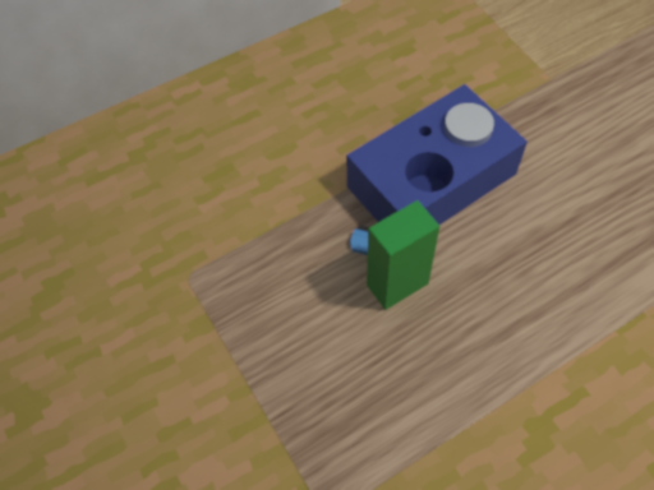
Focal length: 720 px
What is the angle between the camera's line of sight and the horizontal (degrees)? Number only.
61
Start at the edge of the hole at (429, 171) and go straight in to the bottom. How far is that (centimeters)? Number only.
3
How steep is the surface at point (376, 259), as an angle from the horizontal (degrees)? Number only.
90
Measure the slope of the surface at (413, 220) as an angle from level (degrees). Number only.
0
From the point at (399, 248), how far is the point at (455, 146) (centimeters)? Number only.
14
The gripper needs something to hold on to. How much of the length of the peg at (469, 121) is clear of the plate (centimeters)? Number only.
1
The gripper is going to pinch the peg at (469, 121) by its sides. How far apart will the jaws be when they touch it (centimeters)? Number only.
4
